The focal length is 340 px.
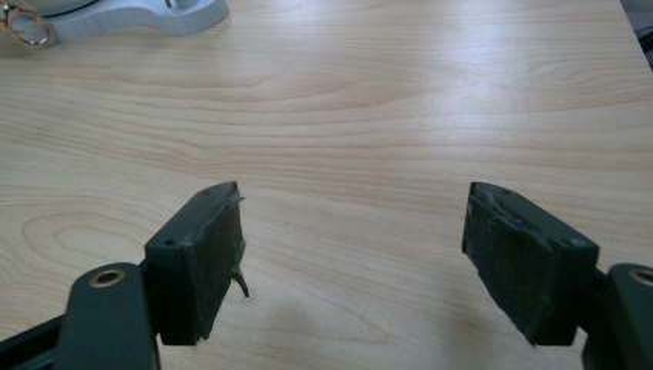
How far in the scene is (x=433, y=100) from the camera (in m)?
0.175

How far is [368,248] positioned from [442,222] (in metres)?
0.031

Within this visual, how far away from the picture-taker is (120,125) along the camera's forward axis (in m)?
0.199

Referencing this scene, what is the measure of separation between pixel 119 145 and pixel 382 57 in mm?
163

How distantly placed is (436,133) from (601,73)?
9.6cm

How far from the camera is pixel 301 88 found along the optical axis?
197 millimetres

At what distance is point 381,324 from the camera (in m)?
0.110

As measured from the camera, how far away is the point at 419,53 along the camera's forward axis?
0.671ft

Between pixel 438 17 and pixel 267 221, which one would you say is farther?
pixel 438 17

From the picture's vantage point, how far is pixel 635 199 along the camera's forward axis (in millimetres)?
126

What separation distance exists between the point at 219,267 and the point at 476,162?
0.117 m

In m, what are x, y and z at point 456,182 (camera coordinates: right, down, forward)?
(0.056, -0.001, 0.141)

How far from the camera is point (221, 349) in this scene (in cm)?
11.1

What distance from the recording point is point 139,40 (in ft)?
0.887

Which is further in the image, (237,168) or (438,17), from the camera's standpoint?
(438,17)

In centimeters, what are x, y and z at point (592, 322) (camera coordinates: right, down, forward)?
(5.1, 2.6, 6.4)

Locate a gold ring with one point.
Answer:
[26, 28]

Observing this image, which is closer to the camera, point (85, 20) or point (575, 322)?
point (575, 322)
